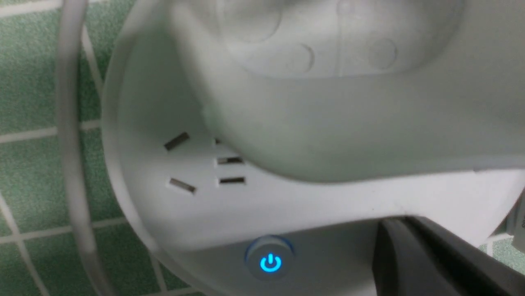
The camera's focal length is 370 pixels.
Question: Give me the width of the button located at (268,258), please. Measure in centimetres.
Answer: 1.5cm

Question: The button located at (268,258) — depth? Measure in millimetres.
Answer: 115mm

